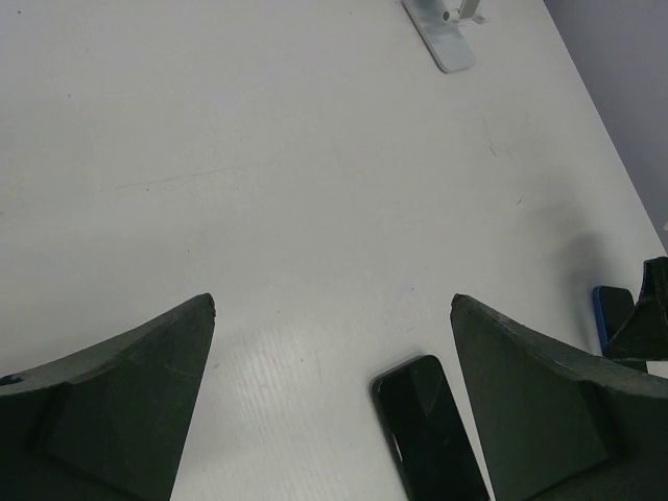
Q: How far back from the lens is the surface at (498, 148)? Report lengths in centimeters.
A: 49.1
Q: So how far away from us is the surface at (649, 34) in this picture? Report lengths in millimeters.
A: 604
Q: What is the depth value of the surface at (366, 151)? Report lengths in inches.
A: 15.5
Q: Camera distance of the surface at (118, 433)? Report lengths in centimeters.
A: 8.5
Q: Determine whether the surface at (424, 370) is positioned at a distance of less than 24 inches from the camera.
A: Yes
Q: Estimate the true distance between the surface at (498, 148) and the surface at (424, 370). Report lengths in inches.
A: 11.6
